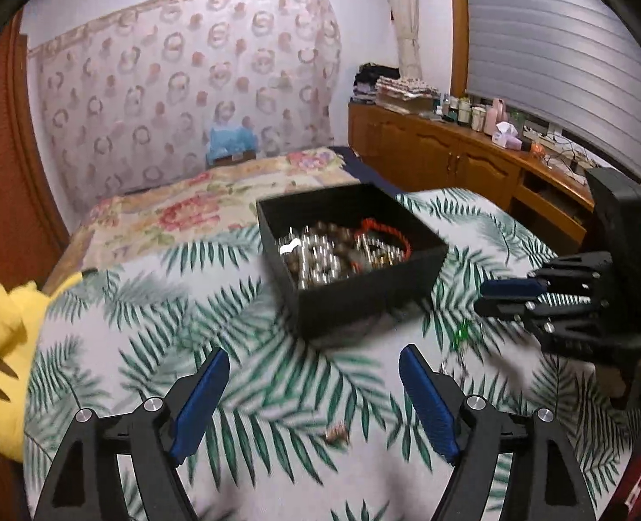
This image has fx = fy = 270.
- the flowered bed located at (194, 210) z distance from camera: 38 inches
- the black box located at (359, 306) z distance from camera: 8 inches
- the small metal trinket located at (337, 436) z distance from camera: 5 inches
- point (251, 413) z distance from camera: 6 inches
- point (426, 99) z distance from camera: 56 inches
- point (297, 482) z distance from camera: 5 inches
